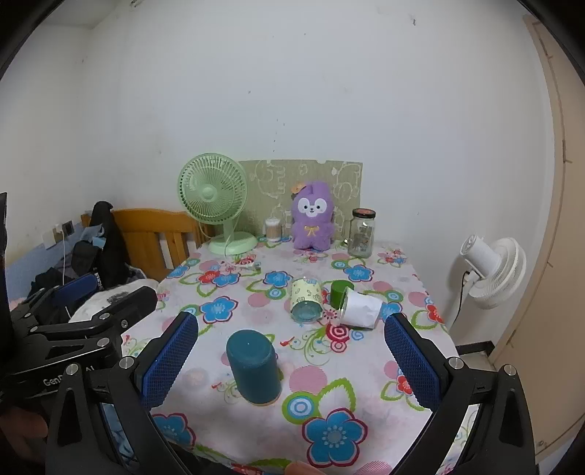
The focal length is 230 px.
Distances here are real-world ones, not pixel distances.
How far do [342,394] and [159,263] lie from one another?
100.6 cm

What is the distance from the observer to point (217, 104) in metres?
0.67

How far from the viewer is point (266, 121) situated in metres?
0.68

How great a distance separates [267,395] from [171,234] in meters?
0.84

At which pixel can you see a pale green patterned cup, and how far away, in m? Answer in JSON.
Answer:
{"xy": [306, 300], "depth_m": 0.400}

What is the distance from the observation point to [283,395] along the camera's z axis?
0.28 m

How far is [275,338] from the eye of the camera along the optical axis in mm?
392

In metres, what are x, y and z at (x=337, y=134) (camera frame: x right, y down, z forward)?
(0.155, -0.385, 0.669)

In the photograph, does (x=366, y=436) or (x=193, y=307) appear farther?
(x=193, y=307)

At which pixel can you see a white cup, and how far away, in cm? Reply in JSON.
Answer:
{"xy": [360, 309], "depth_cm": 37.4}

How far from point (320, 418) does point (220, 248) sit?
0.61 meters

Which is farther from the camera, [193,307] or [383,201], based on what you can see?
[383,201]

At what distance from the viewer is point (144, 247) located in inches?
37.09

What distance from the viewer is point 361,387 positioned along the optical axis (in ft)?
0.94

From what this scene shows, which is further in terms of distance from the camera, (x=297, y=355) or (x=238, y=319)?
(x=238, y=319)

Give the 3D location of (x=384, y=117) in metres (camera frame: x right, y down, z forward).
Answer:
(0.312, -0.444, 0.613)

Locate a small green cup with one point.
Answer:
(341, 292)

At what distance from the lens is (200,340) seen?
379mm

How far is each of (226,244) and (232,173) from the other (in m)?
0.25

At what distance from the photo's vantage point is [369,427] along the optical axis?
21.9cm
